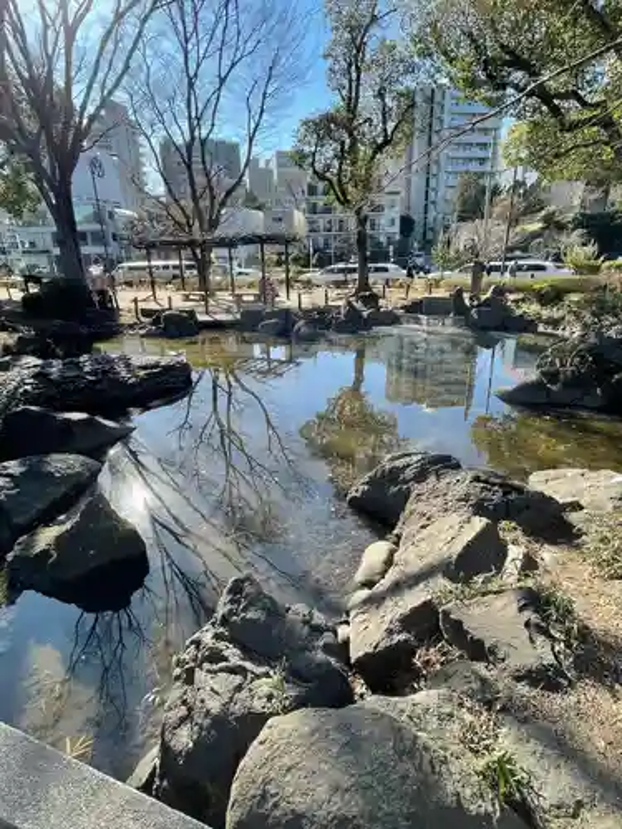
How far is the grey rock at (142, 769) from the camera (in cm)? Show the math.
Endpoints: (158, 743), (147, 794)
Physical span ~ 25.4 cm
Span in pixels = sqrt((158 - 147)**2 + (794 - 743)**2) = 52 px
Focal length ~ 530 px
Depth = focal length * physical span / span in pixels = 530 * 25.4 / 52 = 258.9 cm
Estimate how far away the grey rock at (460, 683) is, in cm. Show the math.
Endpoints: (428, 675), (501, 700)
Physical span ~ 34.5 cm
Span in pixels = sqrt((501 - 428)**2 + (700 - 675)**2) = 77 px
Depth = focal length * physical span / span in pixels = 530 * 34.5 / 77 = 237.5 cm
